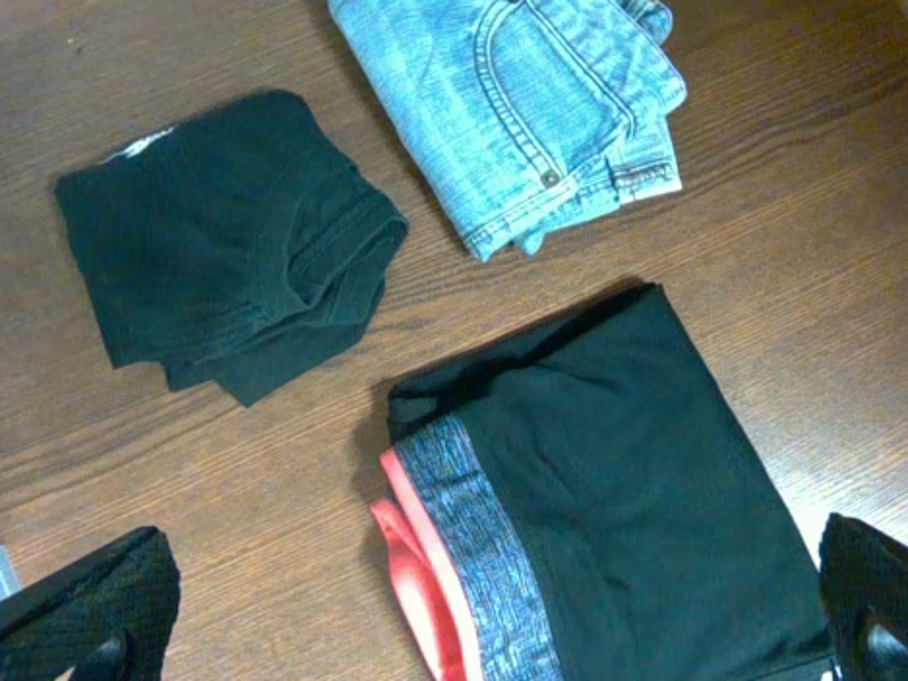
**Question:** For the longest reach from an image edge to the teal garment at pixel column 235, row 229, should the arm enter from the right or left edge? Return JSON.
**Answer:** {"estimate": "right"}

**Question:** The teal garment at pixel column 235, row 229 never gets reached by a sideways scan starting at the image centre if the scan goes which way, left or right? Return JSON.
**Answer:** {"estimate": "right"}

